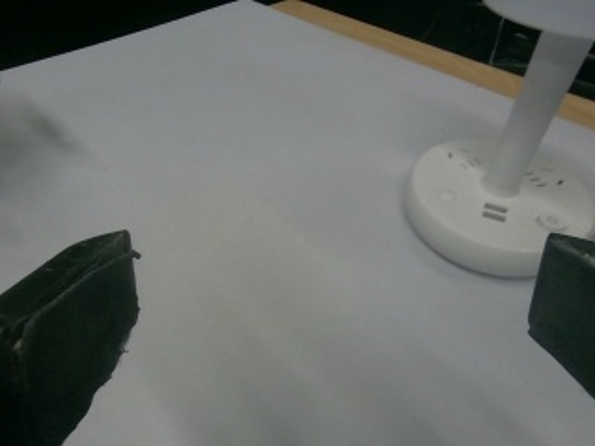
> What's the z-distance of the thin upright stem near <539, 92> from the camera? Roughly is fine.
9in
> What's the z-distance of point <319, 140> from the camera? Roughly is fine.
14in
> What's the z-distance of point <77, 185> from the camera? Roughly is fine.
13in
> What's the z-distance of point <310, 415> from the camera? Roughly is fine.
8in
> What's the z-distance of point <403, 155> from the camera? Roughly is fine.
14in
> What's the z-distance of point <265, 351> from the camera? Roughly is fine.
9in
